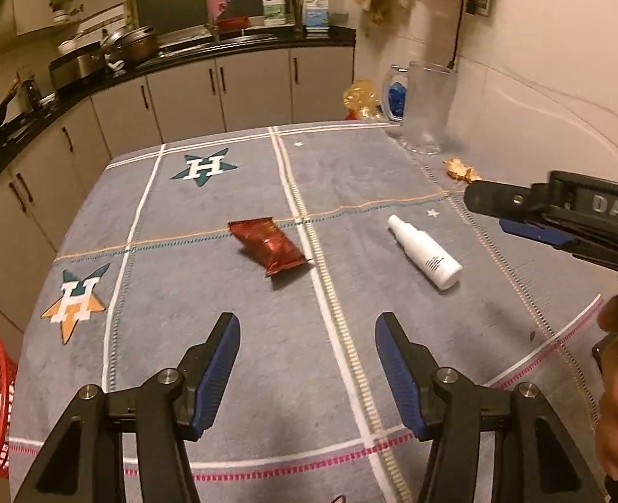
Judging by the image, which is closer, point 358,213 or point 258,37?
point 358,213

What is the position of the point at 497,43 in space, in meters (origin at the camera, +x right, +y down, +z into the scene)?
(0.425, -0.459, 0.417)

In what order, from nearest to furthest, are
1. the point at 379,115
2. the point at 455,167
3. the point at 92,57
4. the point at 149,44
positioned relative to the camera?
the point at 455,167
the point at 379,115
the point at 92,57
the point at 149,44

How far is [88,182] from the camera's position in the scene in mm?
1127

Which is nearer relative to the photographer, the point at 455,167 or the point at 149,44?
the point at 455,167

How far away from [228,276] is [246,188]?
14.8cm

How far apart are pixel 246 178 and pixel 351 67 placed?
4.230 feet

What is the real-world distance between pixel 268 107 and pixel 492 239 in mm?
1385

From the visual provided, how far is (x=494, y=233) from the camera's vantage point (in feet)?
1.033

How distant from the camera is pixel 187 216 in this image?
0.338 meters

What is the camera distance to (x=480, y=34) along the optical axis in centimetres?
45.2

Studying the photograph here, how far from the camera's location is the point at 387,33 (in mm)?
869

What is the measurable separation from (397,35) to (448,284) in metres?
1.008

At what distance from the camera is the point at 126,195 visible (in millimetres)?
376

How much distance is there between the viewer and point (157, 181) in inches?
15.63

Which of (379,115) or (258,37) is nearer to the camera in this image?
(379,115)

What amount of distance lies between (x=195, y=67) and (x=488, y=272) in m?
1.481

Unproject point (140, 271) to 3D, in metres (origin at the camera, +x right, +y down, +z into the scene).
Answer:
(-0.182, 0.023, 0.276)

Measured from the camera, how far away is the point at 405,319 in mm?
241

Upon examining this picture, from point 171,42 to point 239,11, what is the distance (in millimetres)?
497

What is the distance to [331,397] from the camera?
0.196 metres

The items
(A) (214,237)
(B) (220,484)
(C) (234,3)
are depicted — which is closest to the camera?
(B) (220,484)

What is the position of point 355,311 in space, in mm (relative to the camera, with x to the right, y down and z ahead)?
(41, 52, 249)
